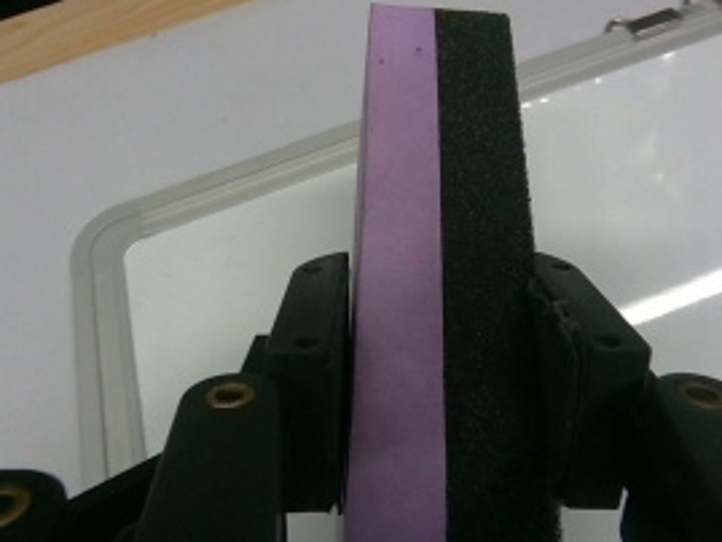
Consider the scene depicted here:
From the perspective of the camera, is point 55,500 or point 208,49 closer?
point 55,500

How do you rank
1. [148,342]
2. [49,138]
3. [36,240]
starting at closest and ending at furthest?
[148,342], [36,240], [49,138]

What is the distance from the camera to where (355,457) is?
0.069 meters

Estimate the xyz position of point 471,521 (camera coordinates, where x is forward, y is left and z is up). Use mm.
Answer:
(68, -13, -30)

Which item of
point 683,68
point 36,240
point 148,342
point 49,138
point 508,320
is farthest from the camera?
point 49,138

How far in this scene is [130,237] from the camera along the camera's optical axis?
0.197m

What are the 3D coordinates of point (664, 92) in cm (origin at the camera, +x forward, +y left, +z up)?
(19.3, -10.2, 6.0)

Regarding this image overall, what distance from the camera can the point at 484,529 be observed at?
6.8 cm

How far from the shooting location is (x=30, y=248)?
21.7cm

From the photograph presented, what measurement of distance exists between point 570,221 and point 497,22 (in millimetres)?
87

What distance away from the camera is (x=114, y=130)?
24.4 centimetres

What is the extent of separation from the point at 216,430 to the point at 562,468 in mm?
41

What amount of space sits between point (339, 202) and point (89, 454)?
4.19 inches

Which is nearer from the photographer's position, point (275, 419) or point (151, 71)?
point (275, 419)

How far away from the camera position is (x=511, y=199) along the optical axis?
8.5 cm

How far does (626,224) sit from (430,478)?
12.8 cm

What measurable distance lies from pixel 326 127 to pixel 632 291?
0.408 ft

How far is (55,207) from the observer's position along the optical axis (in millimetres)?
226

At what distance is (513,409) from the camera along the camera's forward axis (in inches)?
2.88

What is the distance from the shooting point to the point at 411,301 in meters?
0.077

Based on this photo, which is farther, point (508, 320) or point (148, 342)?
point (148, 342)

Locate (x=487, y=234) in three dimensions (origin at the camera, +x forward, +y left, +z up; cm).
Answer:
(8.2, -1.8, 0.5)

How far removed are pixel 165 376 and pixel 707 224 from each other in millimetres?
162
